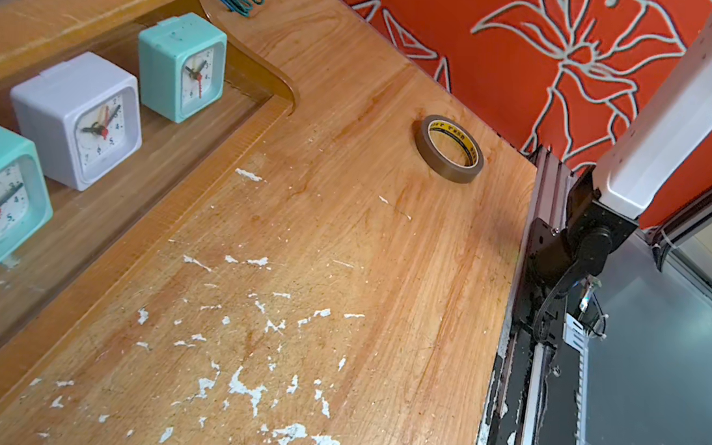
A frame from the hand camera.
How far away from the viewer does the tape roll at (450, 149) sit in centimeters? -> 61
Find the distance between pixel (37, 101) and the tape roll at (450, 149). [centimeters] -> 43
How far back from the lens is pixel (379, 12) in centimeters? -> 79
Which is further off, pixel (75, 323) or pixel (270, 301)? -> pixel (270, 301)
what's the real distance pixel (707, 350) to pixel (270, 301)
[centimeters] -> 71
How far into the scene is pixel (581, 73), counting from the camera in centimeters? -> 68
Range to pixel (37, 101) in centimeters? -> 31
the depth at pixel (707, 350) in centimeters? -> 61
